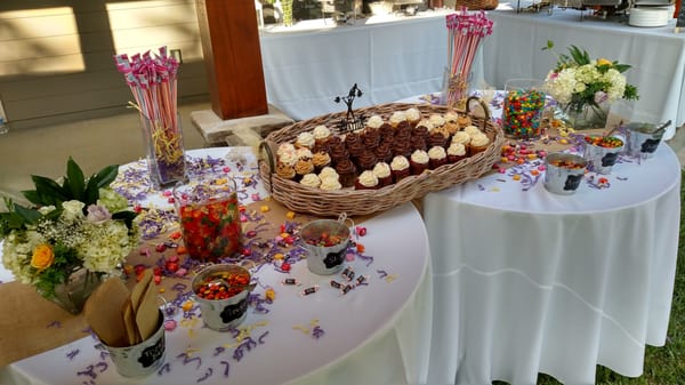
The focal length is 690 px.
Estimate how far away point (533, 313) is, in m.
2.10
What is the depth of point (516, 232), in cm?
200.9
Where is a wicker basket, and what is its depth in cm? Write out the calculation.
Location: (380, 195)
Endpoints: (264, 182), (499, 154)
Apparent span = sqrt((499 - 264)^2 + (182 - 154)^2) = 237 px
True span ≈ 69.1 cm
Distance from the camera = focal length * true span / apparent span = 690 * 69.1 / 237 = 201.2 cm
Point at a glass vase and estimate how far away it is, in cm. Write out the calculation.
Location: (163, 151)
Endpoints: (160, 118), (169, 186)
Apparent span = sqrt((169 - 160)^2 + (186 - 118)^2) = 69 px
True span ≈ 21.6 cm
Distance from the camera = focal length * true span / apparent span = 690 * 21.6 / 69 = 216.0 cm
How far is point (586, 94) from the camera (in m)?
2.50
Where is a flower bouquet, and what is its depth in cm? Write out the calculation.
Location: (587, 87)
Endpoints: (542, 48), (635, 99)
Apparent span = sqrt((635 - 542)^2 + (99 - 48)^2) = 106 px
True span ≈ 38.5 cm
Distance from the camera = focal length * true span / apparent span = 690 * 38.5 / 106 = 250.6 cm
